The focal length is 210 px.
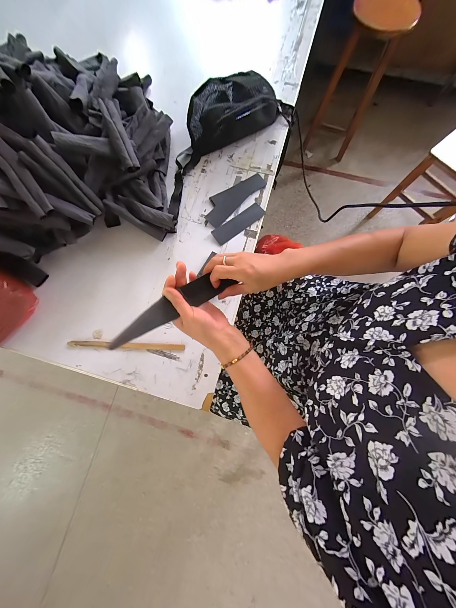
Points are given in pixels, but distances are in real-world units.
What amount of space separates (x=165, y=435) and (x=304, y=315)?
43.39 inches

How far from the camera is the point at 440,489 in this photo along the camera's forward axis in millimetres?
147

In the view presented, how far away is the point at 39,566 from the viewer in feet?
3.520

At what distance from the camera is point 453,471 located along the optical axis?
0.146 meters

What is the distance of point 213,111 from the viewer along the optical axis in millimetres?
534

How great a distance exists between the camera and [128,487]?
3.688ft

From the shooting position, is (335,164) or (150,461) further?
(335,164)

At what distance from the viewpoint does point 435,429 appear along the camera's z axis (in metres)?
0.163

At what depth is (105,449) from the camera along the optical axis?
1.146 meters

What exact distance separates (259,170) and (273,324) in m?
0.464

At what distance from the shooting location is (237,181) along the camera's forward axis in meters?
0.563

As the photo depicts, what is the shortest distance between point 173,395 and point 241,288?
285 mm

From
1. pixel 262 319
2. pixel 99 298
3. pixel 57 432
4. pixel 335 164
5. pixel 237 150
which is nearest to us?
pixel 99 298

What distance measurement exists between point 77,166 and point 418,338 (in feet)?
2.077

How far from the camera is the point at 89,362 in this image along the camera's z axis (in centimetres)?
47.5

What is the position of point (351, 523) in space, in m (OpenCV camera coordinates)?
(0.108, 0.191, 0.180)

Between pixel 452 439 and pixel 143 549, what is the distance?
1625 millimetres

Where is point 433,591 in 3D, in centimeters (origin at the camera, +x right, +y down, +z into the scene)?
(13.0, 18.1, 13.1)

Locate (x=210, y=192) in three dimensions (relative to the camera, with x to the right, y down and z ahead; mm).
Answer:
(-49, -310, 575)

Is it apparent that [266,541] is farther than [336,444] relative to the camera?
Yes

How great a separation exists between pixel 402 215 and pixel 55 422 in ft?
8.250

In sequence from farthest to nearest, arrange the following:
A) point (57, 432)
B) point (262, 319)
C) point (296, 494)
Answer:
point (57, 432) > point (262, 319) > point (296, 494)

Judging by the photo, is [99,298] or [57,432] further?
[57,432]
